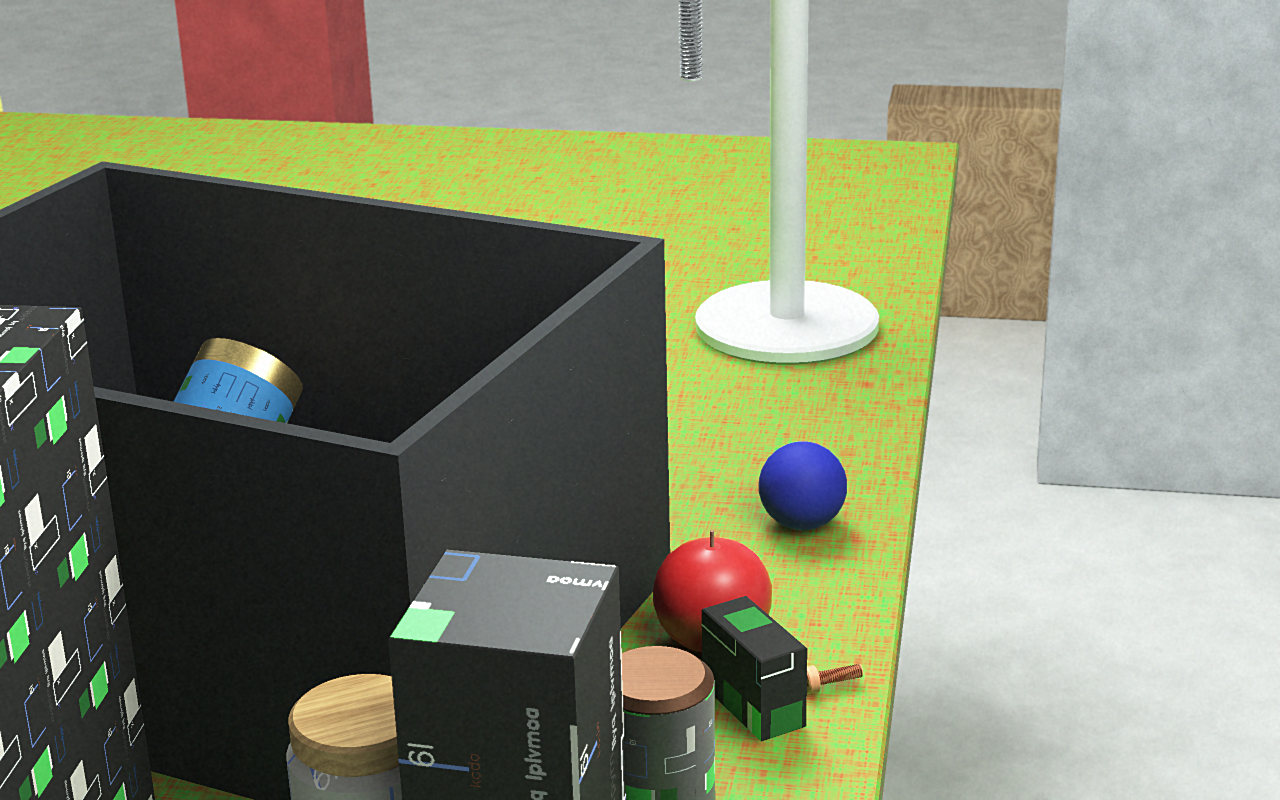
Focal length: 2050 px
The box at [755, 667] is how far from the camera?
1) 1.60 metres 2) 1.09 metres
2
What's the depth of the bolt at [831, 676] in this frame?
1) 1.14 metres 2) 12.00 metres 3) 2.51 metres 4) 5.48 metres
1
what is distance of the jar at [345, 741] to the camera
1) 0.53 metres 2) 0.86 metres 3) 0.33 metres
2
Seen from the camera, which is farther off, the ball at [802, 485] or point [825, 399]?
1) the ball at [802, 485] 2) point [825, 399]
2
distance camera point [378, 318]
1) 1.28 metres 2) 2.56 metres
1
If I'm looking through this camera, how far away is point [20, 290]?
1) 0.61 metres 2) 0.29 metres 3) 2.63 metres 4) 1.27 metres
4
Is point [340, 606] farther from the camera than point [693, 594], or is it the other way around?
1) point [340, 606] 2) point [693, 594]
2
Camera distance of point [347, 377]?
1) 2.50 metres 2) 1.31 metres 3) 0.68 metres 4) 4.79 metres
2
